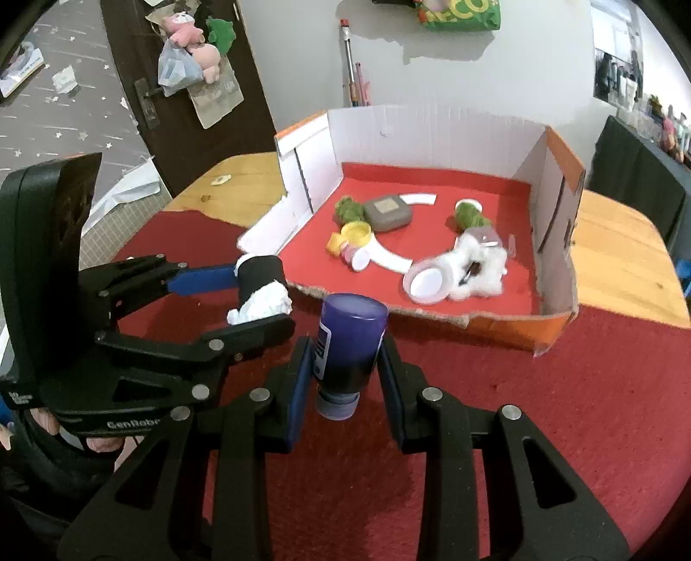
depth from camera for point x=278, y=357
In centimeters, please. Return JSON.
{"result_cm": 20.2}

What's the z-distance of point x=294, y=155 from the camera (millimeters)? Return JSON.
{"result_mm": 273}

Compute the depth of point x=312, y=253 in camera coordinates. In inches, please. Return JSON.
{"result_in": 10.6}

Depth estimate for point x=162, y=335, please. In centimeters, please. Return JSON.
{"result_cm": 24.0}

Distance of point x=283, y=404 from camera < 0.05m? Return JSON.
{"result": false}

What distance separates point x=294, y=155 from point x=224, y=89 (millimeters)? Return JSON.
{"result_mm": 1245}

